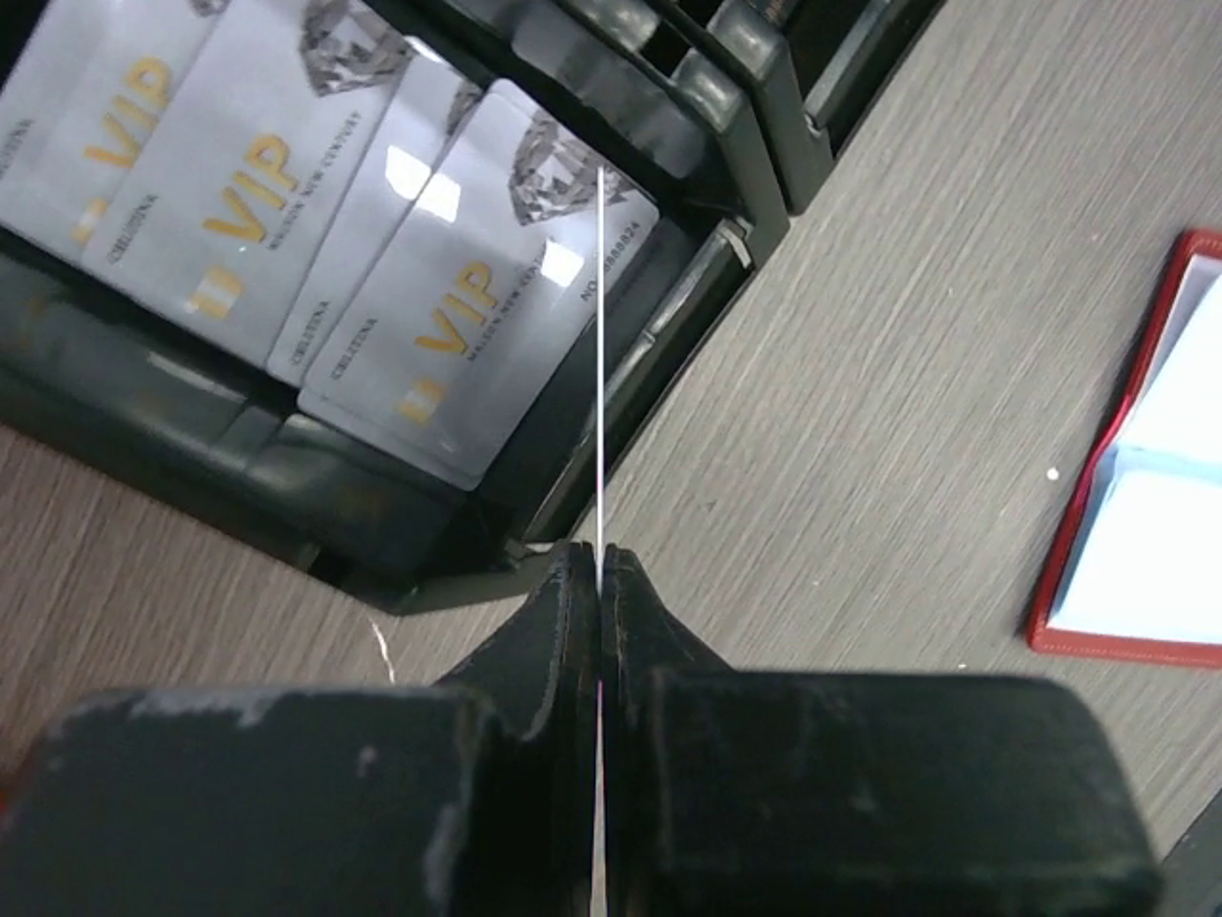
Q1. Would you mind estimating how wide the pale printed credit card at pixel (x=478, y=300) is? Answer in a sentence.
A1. It's about 52 mm across.

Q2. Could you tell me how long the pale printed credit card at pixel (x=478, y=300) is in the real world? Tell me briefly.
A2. About 94 mm.

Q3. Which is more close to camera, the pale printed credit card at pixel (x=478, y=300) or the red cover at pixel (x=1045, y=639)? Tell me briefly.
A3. Looks like the pale printed credit card.

